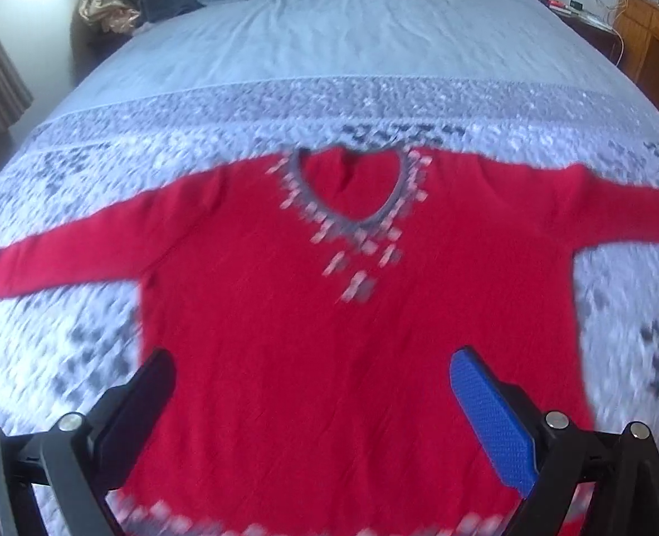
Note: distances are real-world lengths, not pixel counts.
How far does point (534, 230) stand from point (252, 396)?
1.118 ft

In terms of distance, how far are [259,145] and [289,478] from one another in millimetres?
431

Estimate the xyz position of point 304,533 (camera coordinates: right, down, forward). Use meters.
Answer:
(-0.015, 0.194, 0.194)

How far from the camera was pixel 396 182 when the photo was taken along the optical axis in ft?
1.338

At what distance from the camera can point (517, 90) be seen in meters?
0.524

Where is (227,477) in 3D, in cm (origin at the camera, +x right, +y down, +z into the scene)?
(-7.5, 16.2, 21.8)

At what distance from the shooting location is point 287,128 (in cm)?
49.5

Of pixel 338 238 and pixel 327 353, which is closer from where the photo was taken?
pixel 327 353

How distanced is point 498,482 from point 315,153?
0.433 metres

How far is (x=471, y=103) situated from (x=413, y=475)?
557 millimetres

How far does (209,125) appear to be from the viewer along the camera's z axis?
1.669ft

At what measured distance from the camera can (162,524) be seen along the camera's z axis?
0.618 ft

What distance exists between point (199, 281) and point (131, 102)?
21.15 inches

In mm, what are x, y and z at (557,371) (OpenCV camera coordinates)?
(205, 95, 248)

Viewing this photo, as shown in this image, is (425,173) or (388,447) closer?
(388,447)

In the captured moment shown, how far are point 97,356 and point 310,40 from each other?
792 mm

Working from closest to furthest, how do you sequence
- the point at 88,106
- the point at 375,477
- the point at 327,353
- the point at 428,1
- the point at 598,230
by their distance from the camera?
the point at 375,477 < the point at 327,353 < the point at 598,230 < the point at 88,106 < the point at 428,1

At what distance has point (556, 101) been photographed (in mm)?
496

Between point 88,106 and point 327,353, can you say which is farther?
point 88,106

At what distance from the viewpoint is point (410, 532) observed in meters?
0.191

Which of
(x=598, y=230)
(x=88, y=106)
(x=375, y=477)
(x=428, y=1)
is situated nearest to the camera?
(x=375, y=477)

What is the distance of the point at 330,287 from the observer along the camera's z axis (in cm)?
32.3

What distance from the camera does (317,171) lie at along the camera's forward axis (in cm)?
42.8
